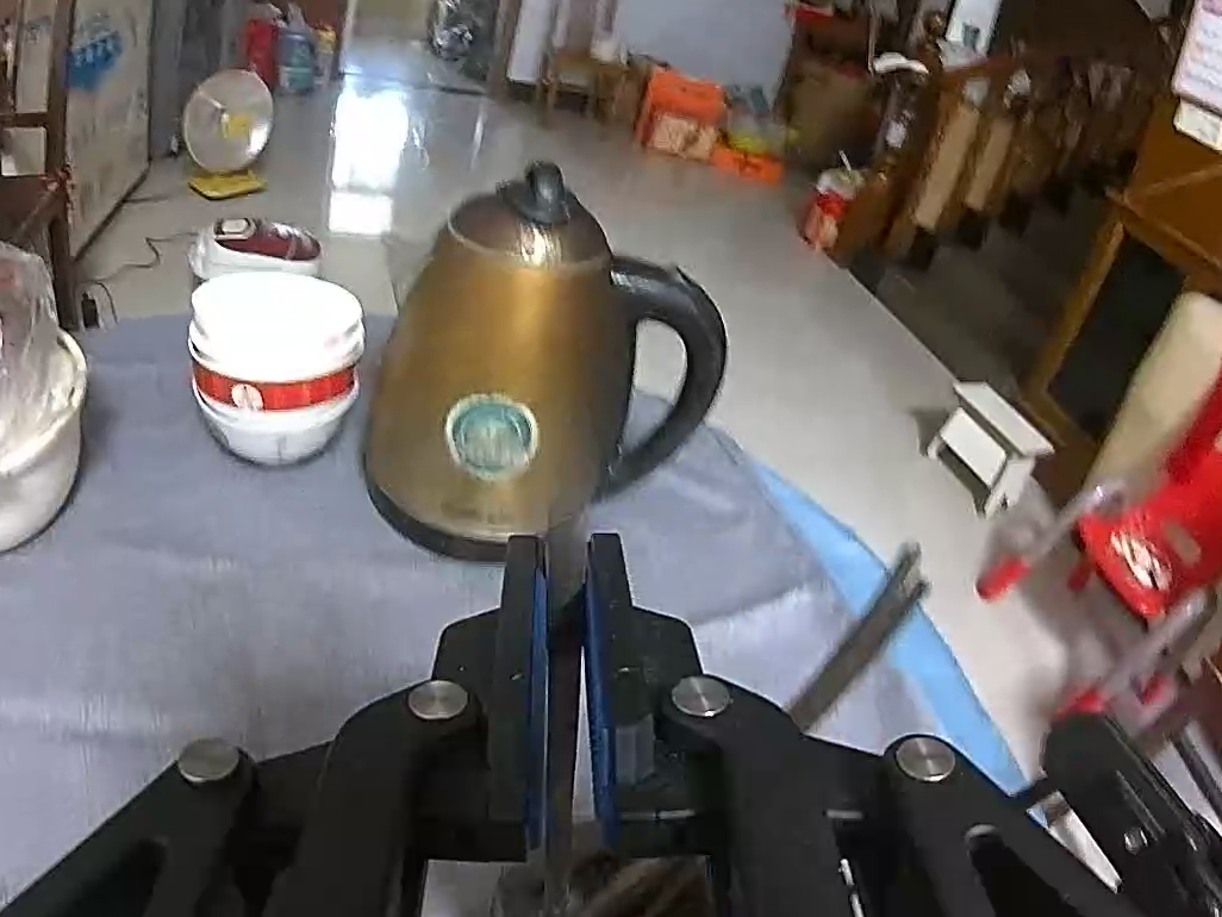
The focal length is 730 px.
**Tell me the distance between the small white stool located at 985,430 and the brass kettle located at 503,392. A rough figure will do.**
171 cm.

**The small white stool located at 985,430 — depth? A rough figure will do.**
166 cm.

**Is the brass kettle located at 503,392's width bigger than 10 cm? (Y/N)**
Y.

